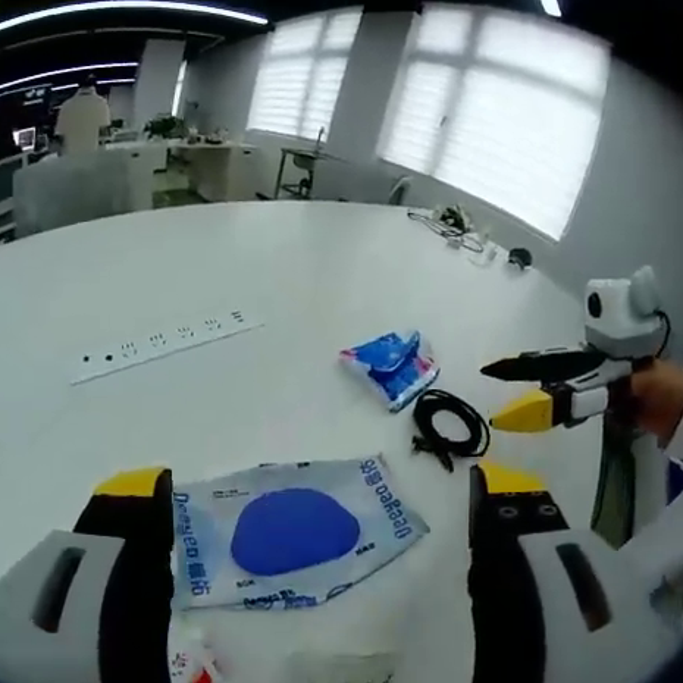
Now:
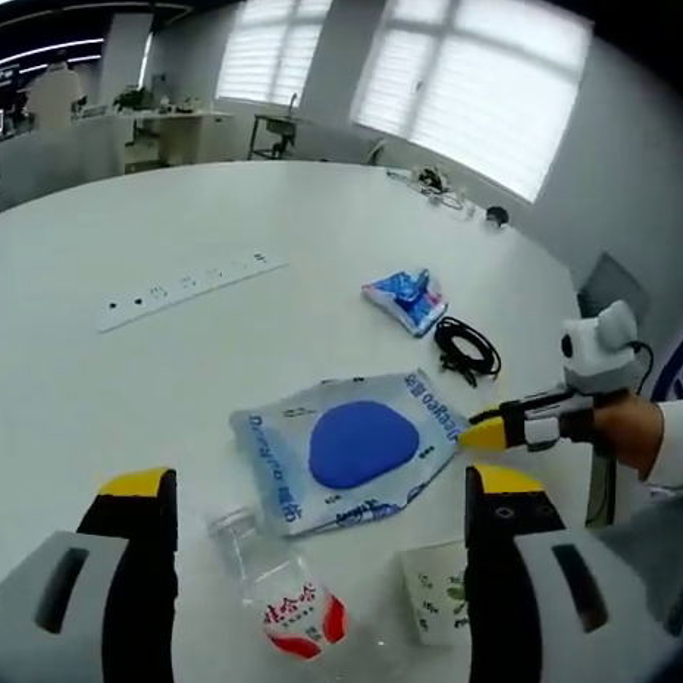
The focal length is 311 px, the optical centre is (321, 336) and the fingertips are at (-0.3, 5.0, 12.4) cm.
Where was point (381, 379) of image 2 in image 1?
[329, 465]
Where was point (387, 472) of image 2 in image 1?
[313, 564]
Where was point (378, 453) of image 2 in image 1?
[308, 544]
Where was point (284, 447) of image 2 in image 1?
[207, 526]
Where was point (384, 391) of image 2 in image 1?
[329, 479]
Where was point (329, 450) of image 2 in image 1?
[255, 535]
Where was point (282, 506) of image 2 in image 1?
[191, 580]
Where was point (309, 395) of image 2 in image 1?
[243, 478]
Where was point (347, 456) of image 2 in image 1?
[272, 543]
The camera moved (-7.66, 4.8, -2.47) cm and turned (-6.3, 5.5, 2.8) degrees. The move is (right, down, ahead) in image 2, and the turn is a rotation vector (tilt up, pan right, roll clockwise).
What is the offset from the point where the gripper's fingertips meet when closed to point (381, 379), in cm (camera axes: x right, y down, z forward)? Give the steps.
Same point in image 1: (329, 465)
Lens distortion: small
With the camera's turn undone = (329, 465) rotated by (6.3, -5.5, -2.8) degrees = (305, 427)
Parallax in x = 305 − 381 = -76 px
Pixels from centre = 305 − 321 = -16 px
Depth = (focal length × move right − pixels from centre × move ahead) ÷ parallax = (311 × (-7.66) − (-16) × (-2.47)) ÷ (-76) = (-2382.26 − 39.52) ÷ (-76) = -2421.78 ÷ (-76) = 31.9 cm
Right of the camera = (x − centre x) × depth ÷ focal length = (381 − 321) × 31.9 ÷ 311 = 6.2 cm
Down from the camera = (y − centre y) × depth ÷ focal length = (379 − 336) × 31.9 ÷ 311 = 4.4 cm
From the fingertips = (right, down, depth) − fingertips = (6.2, 4.4, 31.9) − (-0.3, 5.0, 12.4) = (6.5, -0.6, 19.5) cm
Between the fingers? no
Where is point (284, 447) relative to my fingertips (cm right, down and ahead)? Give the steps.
Same point in image 1: (207, 526)
Lens distortion: too large to triangulate
Depth ≈ 23.6 cm
Right of the camera ≈ -3.0 cm
Down from the camera ≈ 8.8 cm
From the fingertips = (right, down, depth) − fingertips = (-3.0, 8.8, 23.6) − (-0.3, 5.0, 12.4) = (-2.7, 3.8, 11.2) cm
Between the fingers? no
